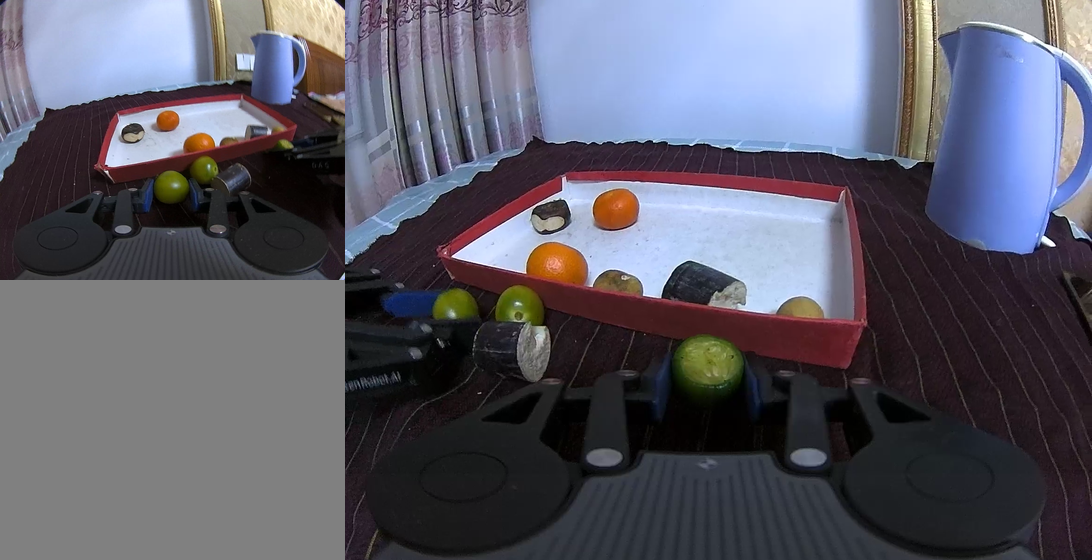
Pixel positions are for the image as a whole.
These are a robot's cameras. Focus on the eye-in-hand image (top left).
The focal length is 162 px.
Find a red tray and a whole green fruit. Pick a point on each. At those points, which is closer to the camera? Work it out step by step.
Red tray: at (151, 170), depth ~ 19.3 cm
Whole green fruit: at (170, 191), depth ~ 13.1 cm
Comparison: 13.1 < 19.3
Closer to the camera: whole green fruit
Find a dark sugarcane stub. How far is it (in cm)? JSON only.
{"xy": [234, 179], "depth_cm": 15.4}
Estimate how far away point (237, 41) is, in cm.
69.2
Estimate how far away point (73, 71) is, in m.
0.789
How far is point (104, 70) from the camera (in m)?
0.818
